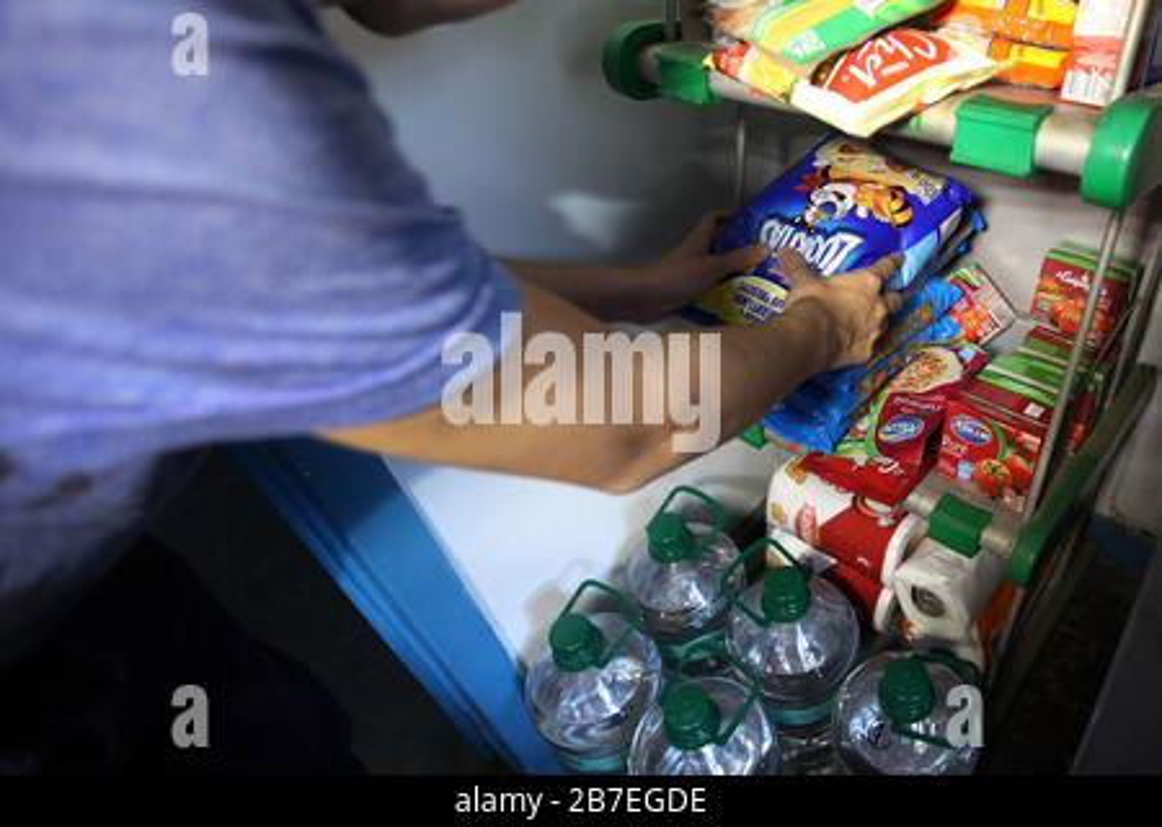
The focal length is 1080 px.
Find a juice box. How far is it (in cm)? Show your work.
Position in the image: (992, 440)
Edge pixels: (990, 383), (998, 500)
Size in pixels = √((998 − 990)² + (500 − 383)²) = 117 px
True size ≈ 11.1 cm
Distance = focal length × true size ÷ size in pixels = 1080 × 11.1 ÷ 117 = 102.5 cm
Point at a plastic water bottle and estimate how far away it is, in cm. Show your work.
Position in the image: (796, 657)
Edge pixels: (775, 544), (814, 774)
Size in pixels = √((814 − 775)² + (774 − 544)²) = 233 px
True size ≈ 27.3 cm
Distance = focal length × true size ÷ size in pixels = 1080 × 27.3 ÷ 233 = 126.5 cm
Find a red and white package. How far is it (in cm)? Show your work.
Position in the image: (892, 78)
Edge pixels: (796, 107), (990, 58)
Size in pixels = √((990 − 796)² + (107 − 58)²) = 200 px
True size ≈ 16.1 cm
Distance = focal length × true size ÷ size in pixels = 1080 × 16.1 ÷ 200 = 86.9 cm
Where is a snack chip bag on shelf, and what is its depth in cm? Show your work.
Position in the image: (837, 226)
Edge pixels: (690, 314), (959, 182)
Size in pixels = √((959 − 690)² + (314 − 182)²) = 300 px
True size ≈ 29.0 cm
Distance = focal length × true size ÷ size in pixels = 1080 × 29.0 ÷ 300 = 104.4 cm
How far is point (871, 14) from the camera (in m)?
0.889
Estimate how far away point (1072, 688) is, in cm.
132.4
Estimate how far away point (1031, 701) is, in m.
1.320
